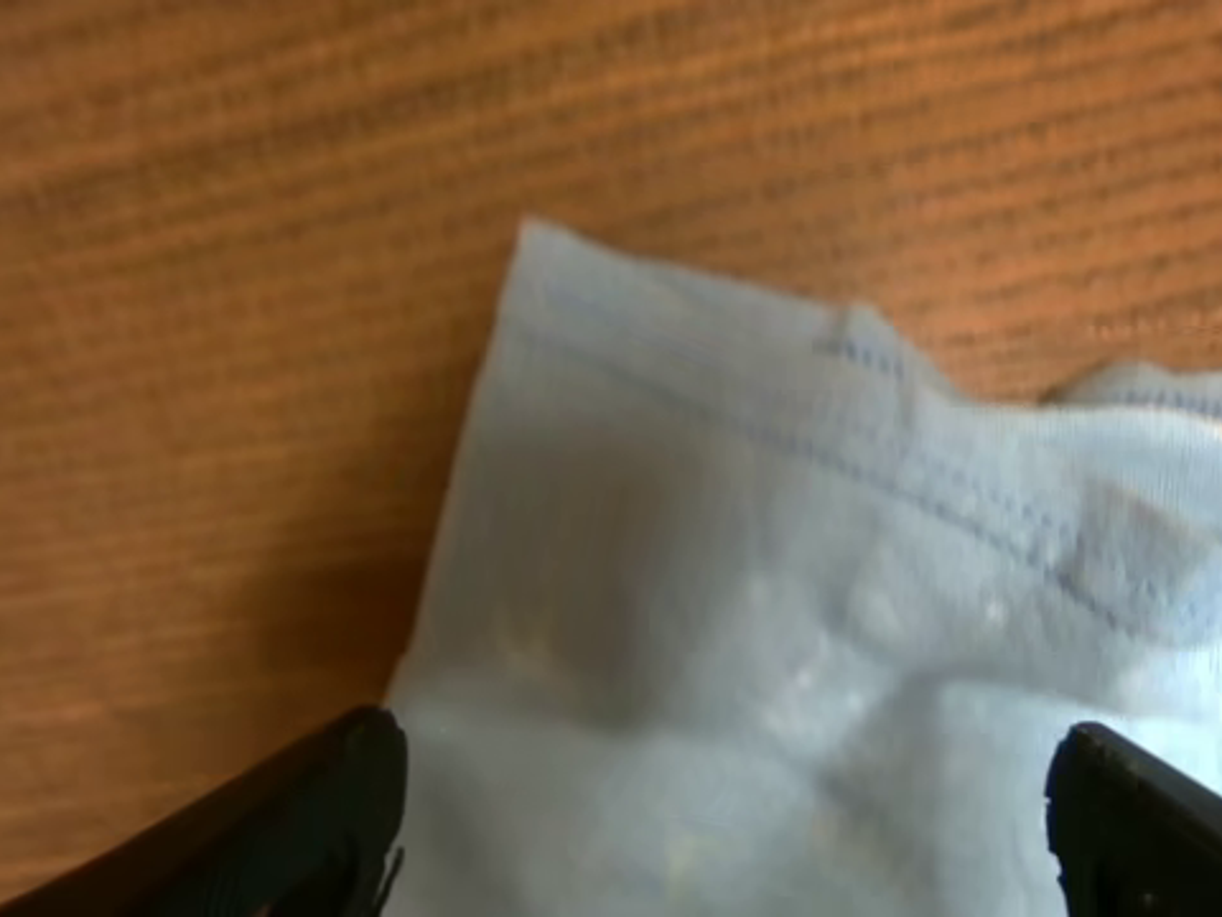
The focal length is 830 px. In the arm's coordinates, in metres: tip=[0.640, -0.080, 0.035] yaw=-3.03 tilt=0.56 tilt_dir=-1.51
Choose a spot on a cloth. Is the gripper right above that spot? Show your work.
Cloth: at (808, 574)
Spot straight below the gripper: (720, 704)
Offset right in the picture: about 0.012 m
Offset up in the picture: about 0.020 m
Picture right, in the arm's axes = (cos(yaw), sin(yaw)) = (cos(-3.03), sin(-3.03)) = (-0.994, -0.111)
Picture up, in the arm's axes = (-sin(yaw), cos(yaw)) = (0.111, -0.994)
Move = offset right * picture right + offset up * picture up = 0.012 * (-0.994, -0.111) + 0.020 * (0.111, -0.994) = (-0.010, -0.021) m
New position = tip + move = (0.640, -0.080) + (-0.010, -0.021) = (0.630, -0.101) m
Distance to move = sqrt((-0.010)^2 + (-0.021)^2) = 0.023 m
Lined up (within 0.02 m)? 0.023 >= 0.02, so no
